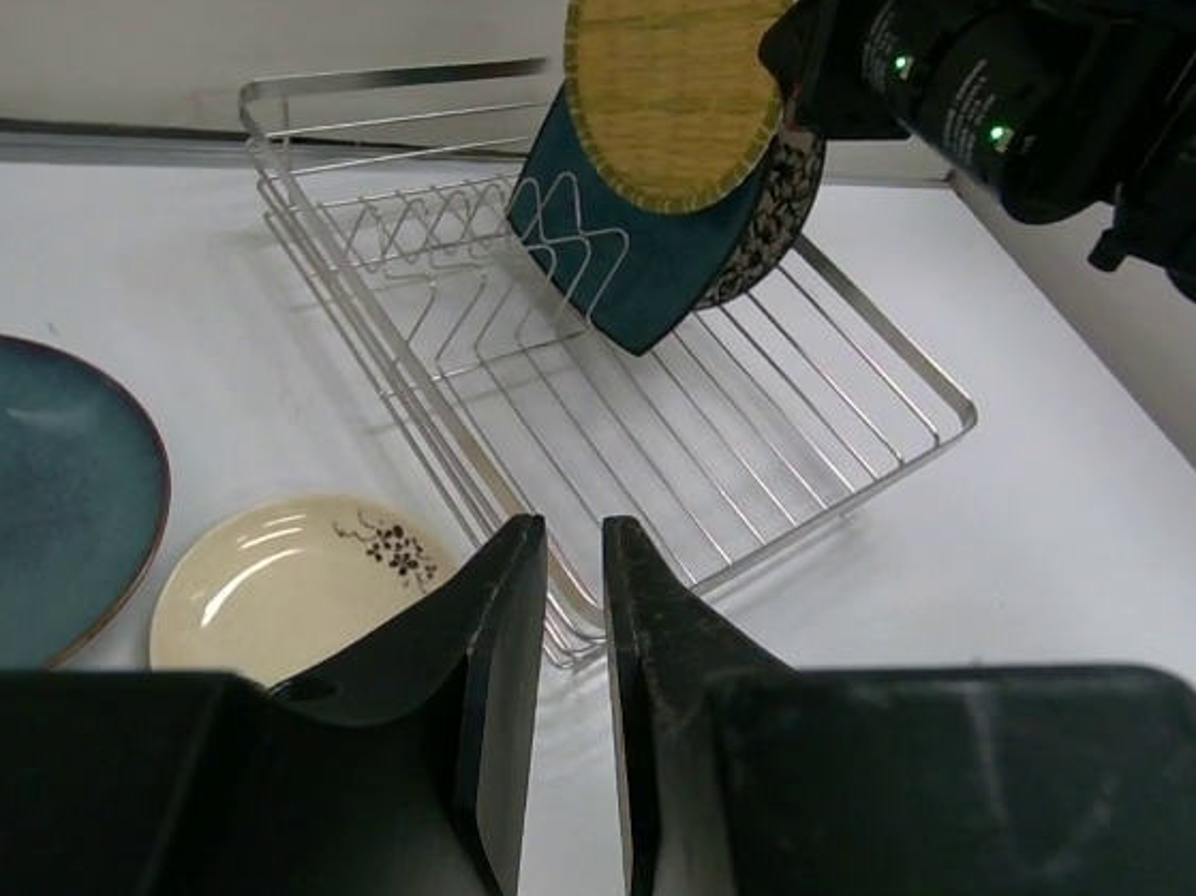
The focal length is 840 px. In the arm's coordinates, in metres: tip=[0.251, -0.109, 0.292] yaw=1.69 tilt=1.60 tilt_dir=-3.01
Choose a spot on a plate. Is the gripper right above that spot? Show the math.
Plate: pixel (294, 576)
Spot straight below the gripper: (399, 889)
Gap right in the image ≈ -0.075 m
Gap up in the image ≈ 0.140 m
Image right, in the arm's axes = (cos(yaw), sin(yaw)) = (cos(1.69), sin(1.69)) = (-0.119, 0.993)
Image up, in the arm's axes = (-sin(yaw), cos(yaw)) = (-0.993, -0.119)
Move = gap right * image right + gap up * image up = -0.075 * (-0.119, 0.993) + 0.140 * (-0.993, -0.119) = (-0.130, -0.091) m
Target = tip + move = (0.251, -0.109) + (-0.130, -0.091) = (0.121, -0.200) m
Distance to move = sqrt((-0.130)^2 + (-0.091)^2) = 0.159 m
Lined up (within 0.02 m)? 0.159 >= 0.02, so no
